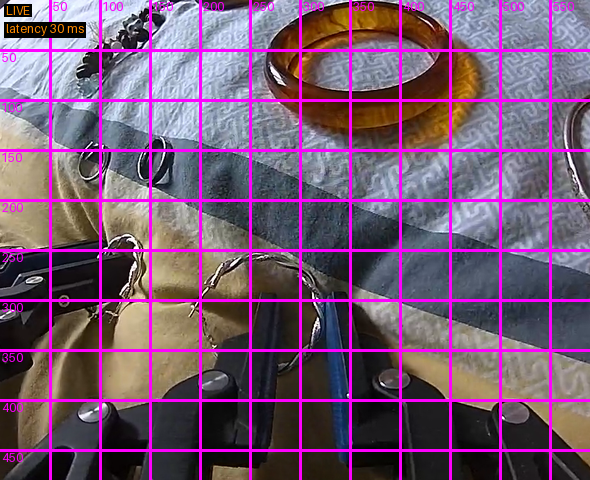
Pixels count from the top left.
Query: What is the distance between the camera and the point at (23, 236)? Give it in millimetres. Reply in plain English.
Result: About 154 millimetres.
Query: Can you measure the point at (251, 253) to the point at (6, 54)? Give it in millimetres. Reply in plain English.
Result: Best guess: 451 millimetres.
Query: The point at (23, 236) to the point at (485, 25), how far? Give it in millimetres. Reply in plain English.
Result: Looks like 232 millimetres.
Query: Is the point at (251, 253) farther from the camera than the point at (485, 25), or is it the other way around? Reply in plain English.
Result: Probably the point at (485, 25).
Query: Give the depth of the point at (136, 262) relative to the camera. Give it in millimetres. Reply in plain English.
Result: It's about 125 millimetres away.
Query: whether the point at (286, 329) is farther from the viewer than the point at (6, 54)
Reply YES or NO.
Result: NO
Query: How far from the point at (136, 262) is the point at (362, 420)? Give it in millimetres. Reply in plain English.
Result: ~91 millimetres
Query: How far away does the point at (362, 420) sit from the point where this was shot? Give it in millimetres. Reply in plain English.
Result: It's roughly 69 millimetres from the lens.
